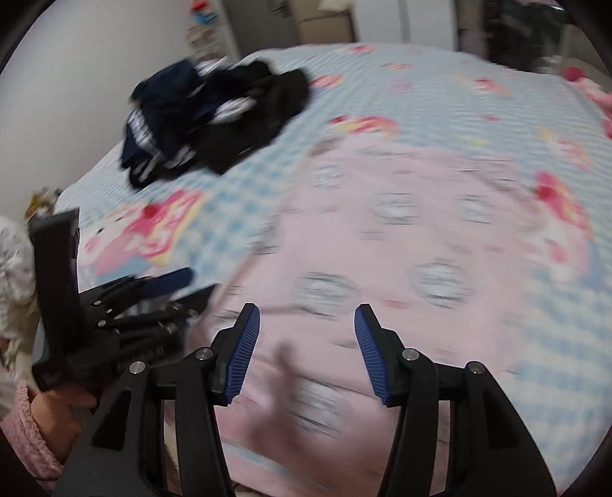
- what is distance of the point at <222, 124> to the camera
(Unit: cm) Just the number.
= 31.9
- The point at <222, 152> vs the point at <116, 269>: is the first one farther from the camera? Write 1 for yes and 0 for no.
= 1
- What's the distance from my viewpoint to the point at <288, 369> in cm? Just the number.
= 13.9
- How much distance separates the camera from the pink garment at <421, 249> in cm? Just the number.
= 17.9
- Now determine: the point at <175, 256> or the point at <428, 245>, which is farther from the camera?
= point at <175, 256>
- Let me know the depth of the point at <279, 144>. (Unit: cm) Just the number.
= 33.0
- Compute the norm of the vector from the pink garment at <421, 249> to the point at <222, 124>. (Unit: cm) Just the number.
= 33.1
